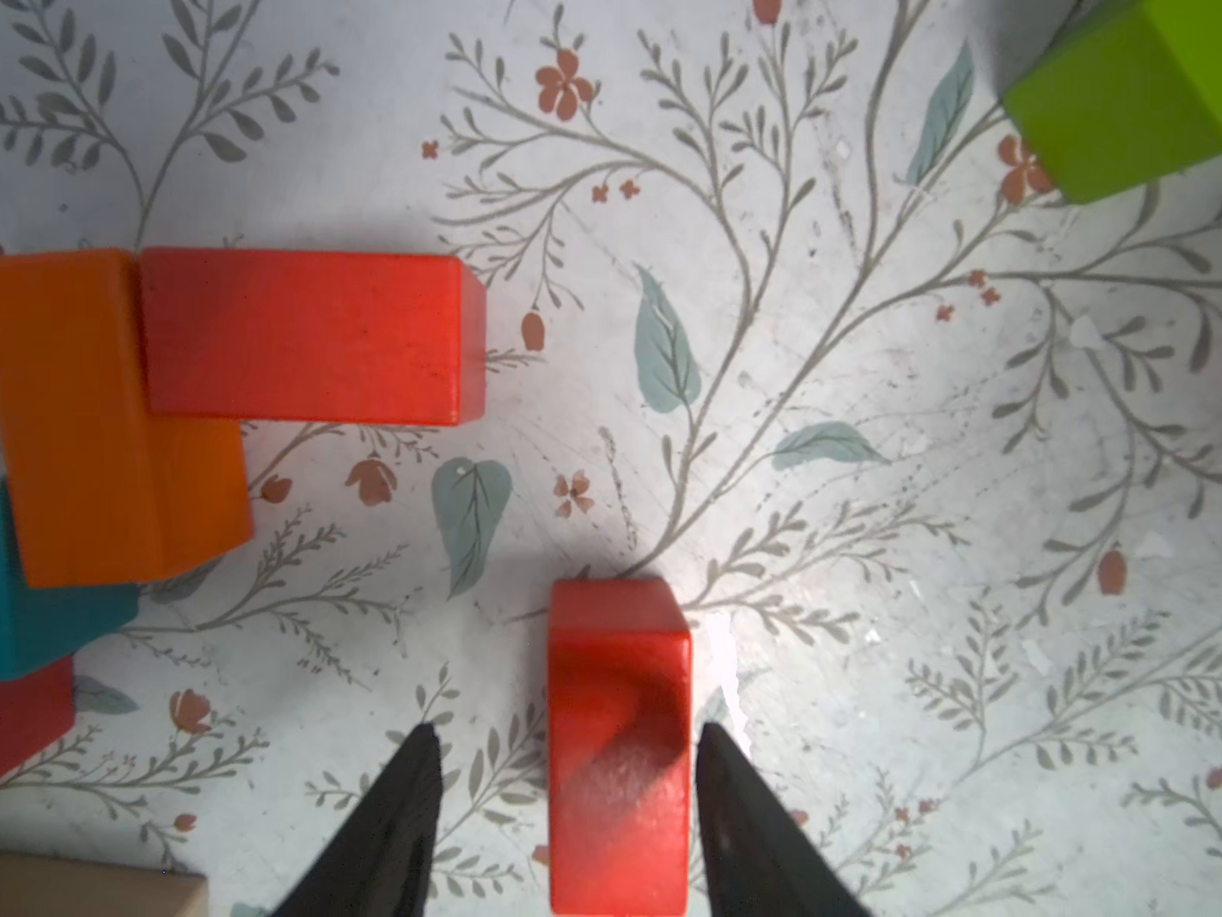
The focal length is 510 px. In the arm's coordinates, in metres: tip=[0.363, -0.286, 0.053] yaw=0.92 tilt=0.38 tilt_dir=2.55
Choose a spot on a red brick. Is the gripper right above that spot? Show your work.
Red brick: pixel (615, 716)
Spot straight below the gripper: (565, 730)
Error right in the image ≈ 0.010 m
Error up in the image ≈ 0.003 m
Image right, in the arm's axes = (cos(yaw), sin(yaw)) = (cos(0.92), sin(0.92)) = (0.606, 0.796)
Image up, in the arm's axes = (-sin(yaw), cos(yaw)) = (-0.796, 0.606)
Move = error right · image right + error up · image up = 0.010 · (0.606, 0.796) + 0.003 · (-0.796, 0.606) = (0.004, 0.010) m
Target = tip + move = (0.363, -0.286) + (0.004, 0.010) = (0.367, -0.276) m
Length of the move = √(0.004² + 0.010²) = 0.011 m
Lined up (within 0.02 m)? 0.011 < 0.02, so yes
